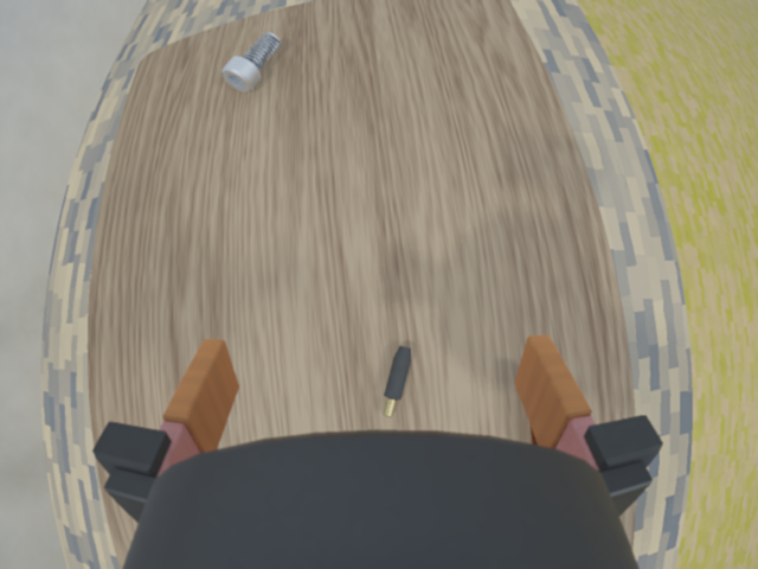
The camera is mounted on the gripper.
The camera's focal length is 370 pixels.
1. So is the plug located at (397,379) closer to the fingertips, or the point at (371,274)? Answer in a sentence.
The plug located at (397,379) is closer.
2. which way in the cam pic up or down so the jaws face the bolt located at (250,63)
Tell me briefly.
Up, in the camera frame.
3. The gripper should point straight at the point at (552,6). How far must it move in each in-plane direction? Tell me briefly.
7.0 inches right and 6.9 inches up.
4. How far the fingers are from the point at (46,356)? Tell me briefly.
Looks like 13.0 inches.
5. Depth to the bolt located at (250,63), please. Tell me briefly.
Roughly 9.4 inches.
